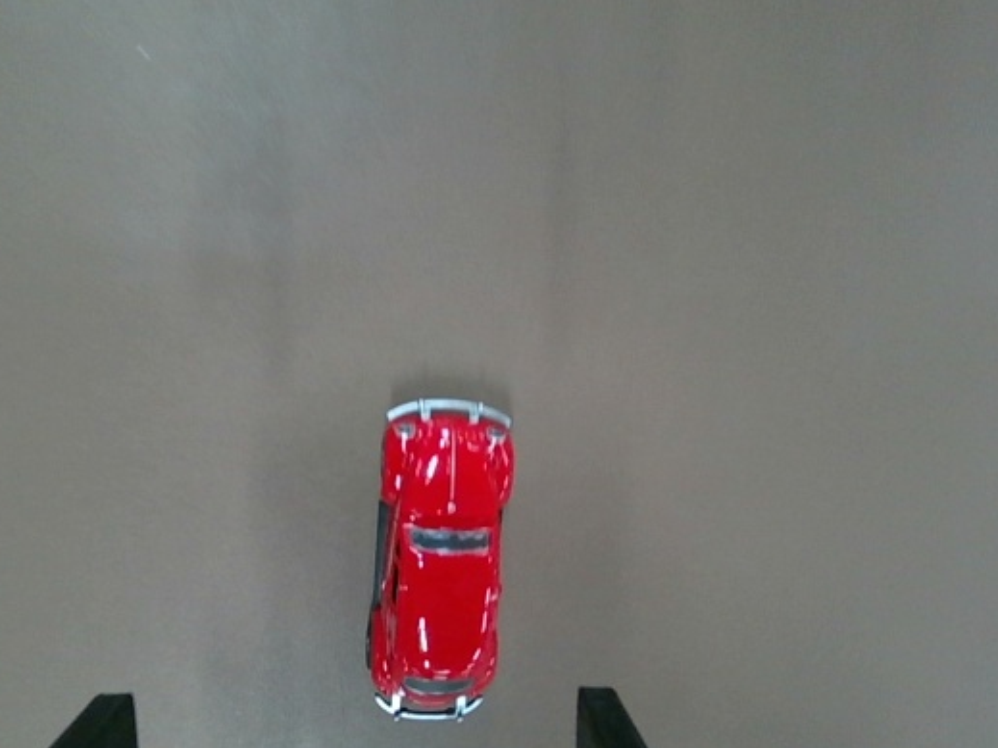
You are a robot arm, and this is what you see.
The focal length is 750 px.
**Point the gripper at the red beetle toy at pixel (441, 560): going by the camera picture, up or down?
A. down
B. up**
B. up

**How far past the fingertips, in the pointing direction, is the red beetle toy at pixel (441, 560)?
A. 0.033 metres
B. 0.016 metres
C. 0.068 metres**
C. 0.068 metres

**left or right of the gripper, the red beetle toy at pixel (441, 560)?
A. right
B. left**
A. right

